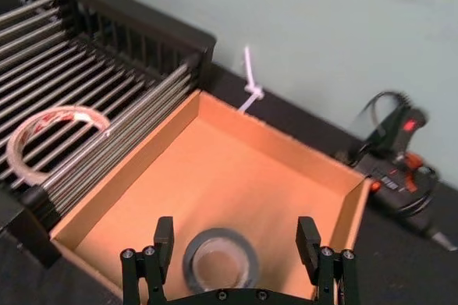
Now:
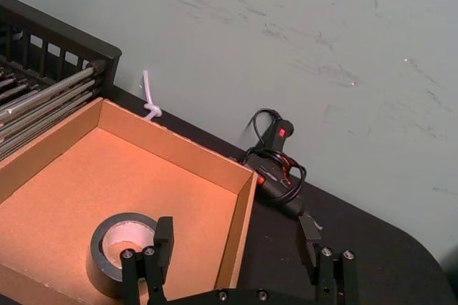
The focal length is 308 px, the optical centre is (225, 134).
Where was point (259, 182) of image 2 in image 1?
[373, 188]
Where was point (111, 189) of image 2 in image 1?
[208, 192]
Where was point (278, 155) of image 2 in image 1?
[398, 158]
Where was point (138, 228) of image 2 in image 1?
[229, 246]
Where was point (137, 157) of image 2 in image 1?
[235, 153]
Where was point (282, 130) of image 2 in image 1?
[409, 122]
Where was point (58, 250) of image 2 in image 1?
hidden
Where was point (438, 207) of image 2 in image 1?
out of view
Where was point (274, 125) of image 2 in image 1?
[399, 113]
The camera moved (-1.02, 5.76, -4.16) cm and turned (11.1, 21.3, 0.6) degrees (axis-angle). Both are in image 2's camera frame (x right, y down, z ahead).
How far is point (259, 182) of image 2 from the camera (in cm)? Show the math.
In image 1: (373, 188)
Lens distortion: small
With the camera's turn undone = (373, 188) rotated by (-11.1, -21.3, -0.6) degrees = (253, 243)
Disparity in y = 243 - 182 = 61 px
Pixels from centre = 243 - 134 = 109 px
Depth = (focal length * move down - pixels from centre * move ahead) / disparity = (308 * 5.76 - 109 * (-4.16)) / 61 = (1774.08 - (-453.44)) / 61 = 2227.52 / 61 = 36.5 cm
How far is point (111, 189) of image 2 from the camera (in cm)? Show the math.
In image 1: (208, 192)
Lens distortion: small
With the camera's turn undone = (208, 192) rotated by (-11.1, -21.3, -0.6) degrees = (80, 268)
Disparity in y = 268 - 189 = 79 px
Pixels from centre = 268 - 134 = 134 px
Depth = (focal length * move down - pixels from centre * move ahead) / disparity = (308 * 5.76 - 134 * (-4.16)) / 79 = (1774.08 - (-557.44)) / 79 = 2331.52 / 79 = 29.5 cm
